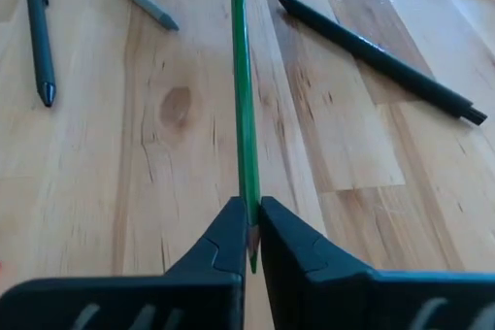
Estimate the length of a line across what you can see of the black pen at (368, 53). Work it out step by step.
Actual size: about 14.2 cm
Edge pixels: (278, 0), (482, 121)
Size in the image = sqrt((482 - 278)^2 + (121 - 0)^2) = 237 px
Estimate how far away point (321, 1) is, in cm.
22.4
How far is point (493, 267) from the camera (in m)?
0.128
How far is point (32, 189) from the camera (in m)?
0.149
